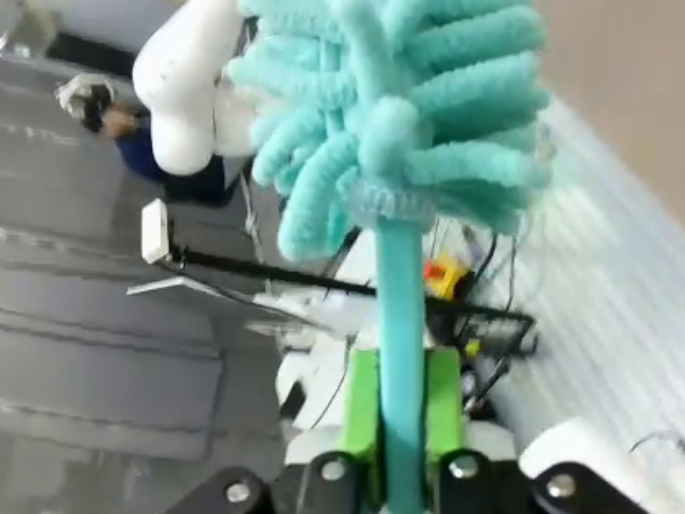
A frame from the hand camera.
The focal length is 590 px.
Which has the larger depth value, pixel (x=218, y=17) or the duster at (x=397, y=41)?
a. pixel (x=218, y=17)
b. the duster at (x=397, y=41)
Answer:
a.
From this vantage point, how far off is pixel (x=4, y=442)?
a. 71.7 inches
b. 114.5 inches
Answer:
b.
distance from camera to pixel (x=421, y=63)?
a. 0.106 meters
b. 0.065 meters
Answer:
a.
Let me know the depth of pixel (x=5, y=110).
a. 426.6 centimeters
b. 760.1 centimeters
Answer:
a.
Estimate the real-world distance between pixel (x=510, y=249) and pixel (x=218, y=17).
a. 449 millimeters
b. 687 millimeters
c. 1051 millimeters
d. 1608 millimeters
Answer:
b.
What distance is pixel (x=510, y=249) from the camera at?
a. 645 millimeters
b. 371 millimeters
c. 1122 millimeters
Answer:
c.
